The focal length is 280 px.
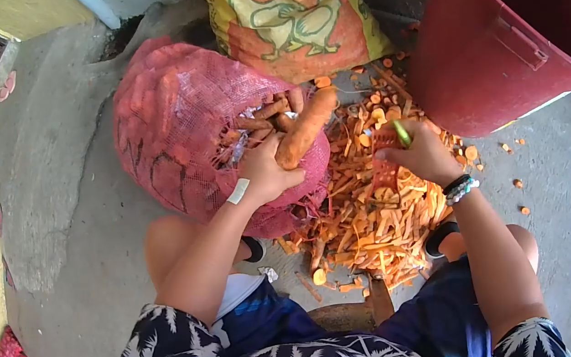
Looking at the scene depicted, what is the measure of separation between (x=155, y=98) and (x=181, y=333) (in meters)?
0.59

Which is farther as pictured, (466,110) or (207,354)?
(466,110)

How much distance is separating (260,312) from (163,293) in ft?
0.49

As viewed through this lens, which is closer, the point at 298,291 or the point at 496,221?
the point at 496,221

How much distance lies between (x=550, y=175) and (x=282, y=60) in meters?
0.97

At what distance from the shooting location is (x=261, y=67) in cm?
73.1

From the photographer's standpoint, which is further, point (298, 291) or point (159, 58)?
point (298, 291)

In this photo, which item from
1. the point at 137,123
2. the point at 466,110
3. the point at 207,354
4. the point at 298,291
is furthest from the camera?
the point at 298,291

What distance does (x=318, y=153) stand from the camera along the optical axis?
2.109 feet

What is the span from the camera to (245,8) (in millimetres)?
597

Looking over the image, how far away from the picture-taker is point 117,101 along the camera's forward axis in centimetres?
68.6

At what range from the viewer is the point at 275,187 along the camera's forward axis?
1.219ft

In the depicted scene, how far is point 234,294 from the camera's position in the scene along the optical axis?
381mm

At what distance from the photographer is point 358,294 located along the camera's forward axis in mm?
736

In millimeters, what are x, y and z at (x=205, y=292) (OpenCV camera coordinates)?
(-102, 140, 320)

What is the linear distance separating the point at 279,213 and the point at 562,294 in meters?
1.06

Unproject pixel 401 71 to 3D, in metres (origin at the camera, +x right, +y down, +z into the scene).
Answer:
(0.365, -0.356, 0.808)

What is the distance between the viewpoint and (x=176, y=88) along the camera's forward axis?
0.64 m

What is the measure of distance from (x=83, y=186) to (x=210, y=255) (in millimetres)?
1093

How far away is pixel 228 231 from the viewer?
13.45 inches

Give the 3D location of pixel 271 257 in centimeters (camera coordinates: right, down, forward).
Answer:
(-4.2, 23.3, 80.9)

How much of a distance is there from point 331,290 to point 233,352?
479 mm

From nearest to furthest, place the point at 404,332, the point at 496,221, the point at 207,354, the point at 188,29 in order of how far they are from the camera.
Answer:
the point at 207,354 < the point at 496,221 < the point at 404,332 < the point at 188,29
